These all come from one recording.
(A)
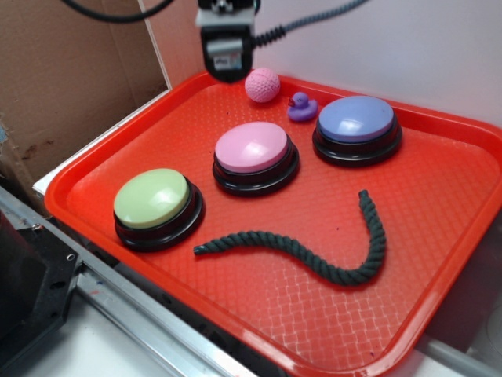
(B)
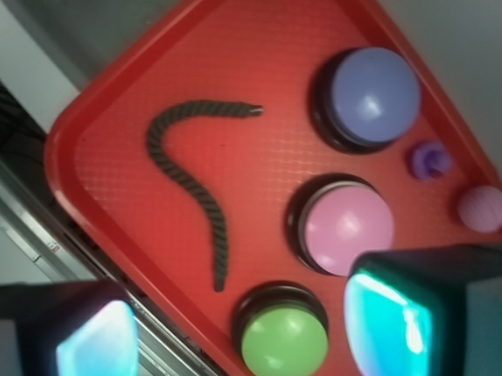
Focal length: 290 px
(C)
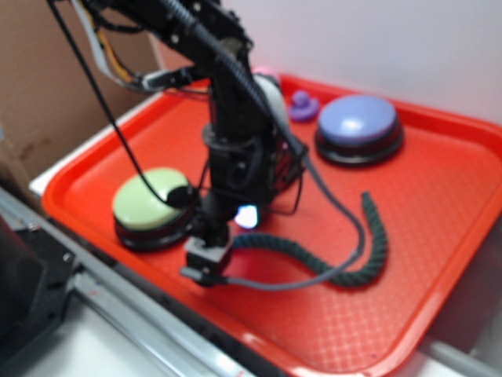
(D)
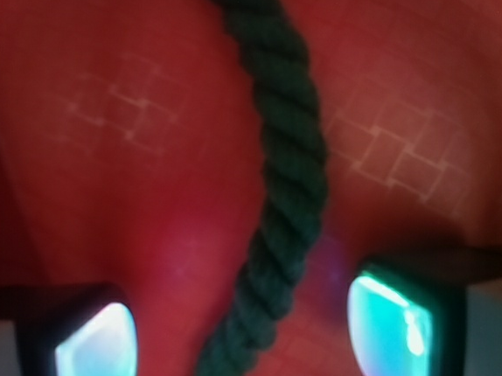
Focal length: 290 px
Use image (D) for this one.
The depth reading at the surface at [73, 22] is 0.068 m.
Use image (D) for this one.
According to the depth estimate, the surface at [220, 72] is 0.072 m from the camera.
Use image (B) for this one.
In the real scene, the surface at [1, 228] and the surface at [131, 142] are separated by 0.126 m, point to point.
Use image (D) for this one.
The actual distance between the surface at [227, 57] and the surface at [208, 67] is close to 0.005 m.
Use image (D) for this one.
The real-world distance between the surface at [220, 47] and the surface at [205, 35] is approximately 0.005 m.
